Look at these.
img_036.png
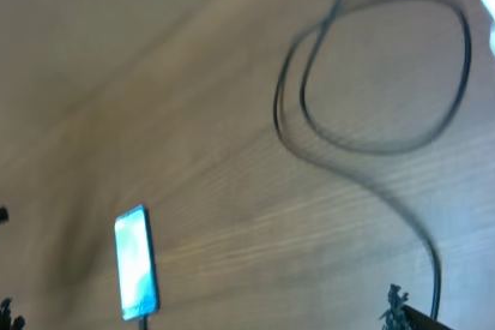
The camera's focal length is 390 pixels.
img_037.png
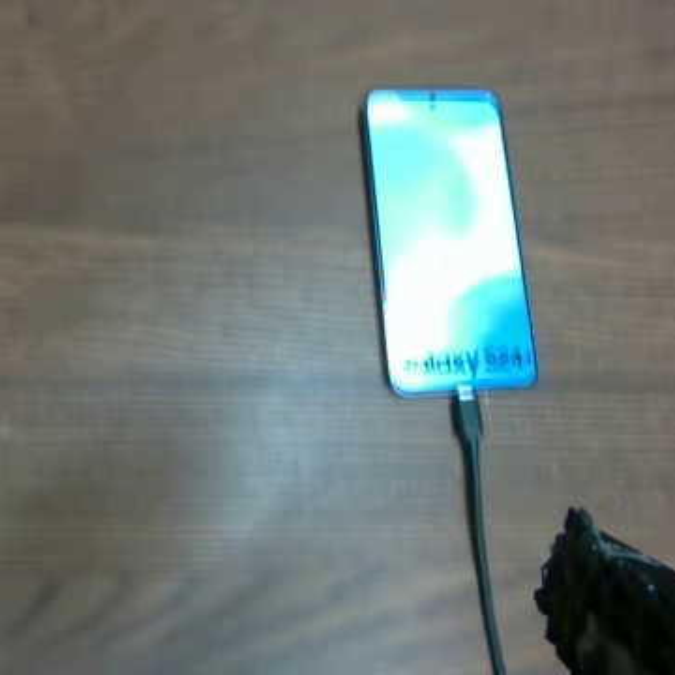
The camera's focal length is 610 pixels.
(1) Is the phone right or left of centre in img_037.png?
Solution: Right.
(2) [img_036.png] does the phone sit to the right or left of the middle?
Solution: Left.
